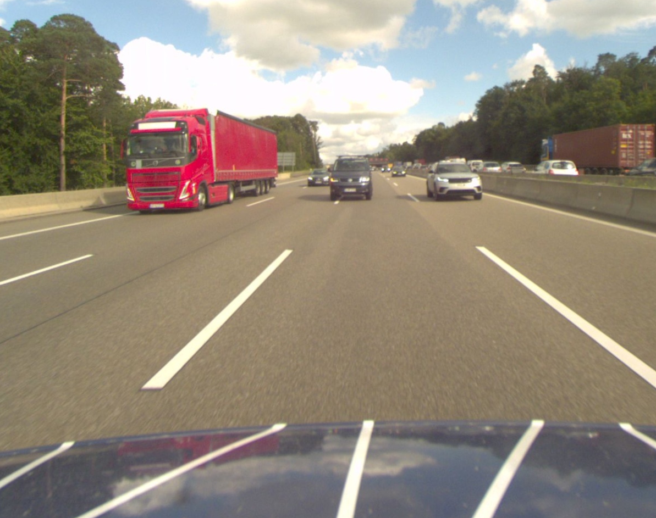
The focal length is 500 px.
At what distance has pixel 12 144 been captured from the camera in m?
56.1

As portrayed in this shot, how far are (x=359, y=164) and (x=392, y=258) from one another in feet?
50.4

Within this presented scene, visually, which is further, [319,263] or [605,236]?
[605,236]

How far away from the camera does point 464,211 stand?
655 inches

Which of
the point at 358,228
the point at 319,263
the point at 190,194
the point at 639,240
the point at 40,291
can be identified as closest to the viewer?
the point at 40,291

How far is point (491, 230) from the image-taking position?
39.2 feet

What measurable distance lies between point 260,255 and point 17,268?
4.29 metres

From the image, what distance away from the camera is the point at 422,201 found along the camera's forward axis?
69.4 ft

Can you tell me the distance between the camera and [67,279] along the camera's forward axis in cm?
857

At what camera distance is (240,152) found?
24.2 meters

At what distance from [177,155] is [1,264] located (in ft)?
28.9

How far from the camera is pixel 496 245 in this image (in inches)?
386

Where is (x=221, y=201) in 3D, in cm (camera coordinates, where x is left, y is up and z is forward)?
(445, 259, 2174)

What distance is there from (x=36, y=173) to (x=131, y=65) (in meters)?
25.7

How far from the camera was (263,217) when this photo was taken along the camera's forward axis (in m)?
17.2

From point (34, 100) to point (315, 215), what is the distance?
5479 centimetres

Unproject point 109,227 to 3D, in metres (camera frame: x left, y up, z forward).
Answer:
(6.61, 1.09, 15.99)

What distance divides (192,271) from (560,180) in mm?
16420

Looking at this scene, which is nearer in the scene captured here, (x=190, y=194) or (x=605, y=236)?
(x=605, y=236)

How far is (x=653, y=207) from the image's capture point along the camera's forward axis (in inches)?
431

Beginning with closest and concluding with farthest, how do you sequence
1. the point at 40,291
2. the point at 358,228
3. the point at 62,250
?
the point at 40,291 < the point at 62,250 < the point at 358,228

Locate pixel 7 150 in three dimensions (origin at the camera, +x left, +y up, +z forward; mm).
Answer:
(34033, 12043, 55518)

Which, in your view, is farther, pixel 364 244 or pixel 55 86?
pixel 55 86
